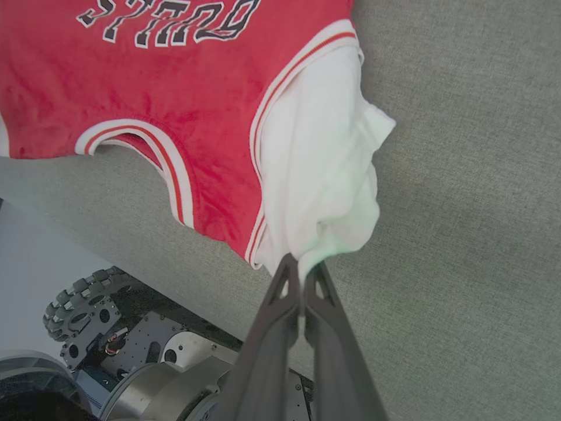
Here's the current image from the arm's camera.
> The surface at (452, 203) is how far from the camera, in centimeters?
16.3 cm
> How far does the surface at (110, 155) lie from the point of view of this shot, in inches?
10.8 in
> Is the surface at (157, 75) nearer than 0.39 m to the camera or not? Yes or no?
yes
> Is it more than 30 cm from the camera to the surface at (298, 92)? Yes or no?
no
